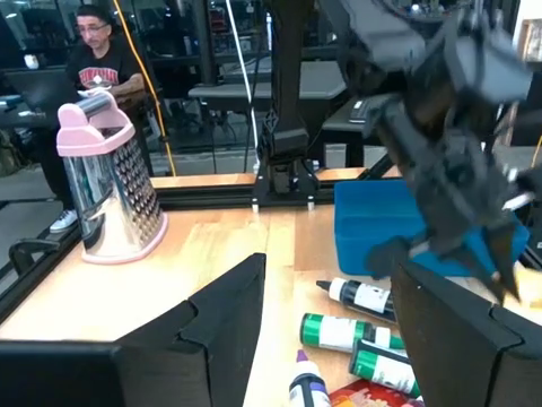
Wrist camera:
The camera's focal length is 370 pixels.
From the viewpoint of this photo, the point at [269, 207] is seven hundred fourteen millimetres away.
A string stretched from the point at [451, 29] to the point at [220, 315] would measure two hundred ninety-nine millimetres.
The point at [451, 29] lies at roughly two hundred seventy-five millimetres from the camera.
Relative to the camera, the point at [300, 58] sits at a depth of five hundred sixty millimetres.
